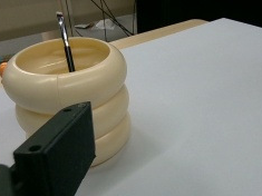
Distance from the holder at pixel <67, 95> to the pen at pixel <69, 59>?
Roughly 6.0 cm in a straight line.
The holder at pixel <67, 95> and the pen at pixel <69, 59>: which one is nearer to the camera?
the holder
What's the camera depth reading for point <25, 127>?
About 21.5 cm from the camera.
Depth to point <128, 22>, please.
Somewhere near 212.1 cm.
